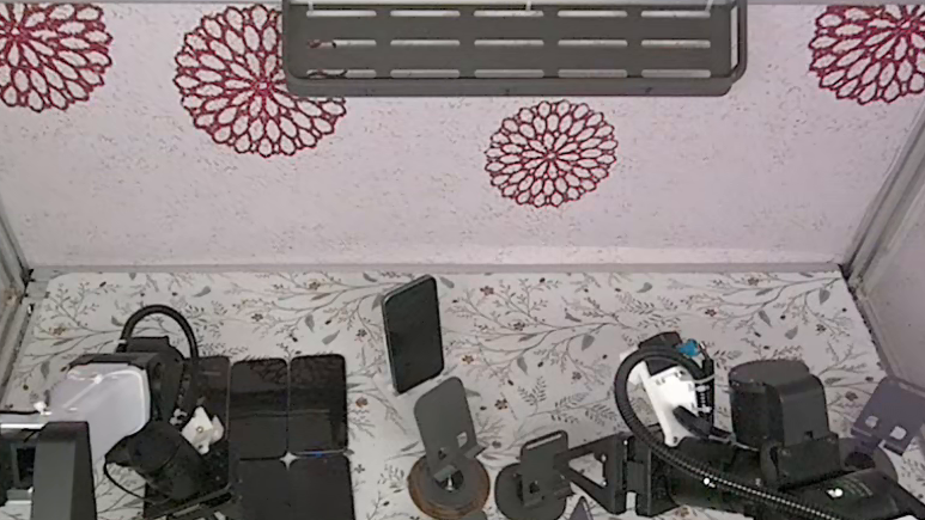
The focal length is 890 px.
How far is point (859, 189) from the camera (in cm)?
119.1
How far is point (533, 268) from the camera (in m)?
1.272
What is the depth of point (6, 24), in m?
0.998
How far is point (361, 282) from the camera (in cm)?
123.8
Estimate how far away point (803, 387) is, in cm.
62.9
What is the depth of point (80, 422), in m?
0.576
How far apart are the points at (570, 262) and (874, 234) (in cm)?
40.9
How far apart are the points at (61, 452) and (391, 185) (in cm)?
71.8
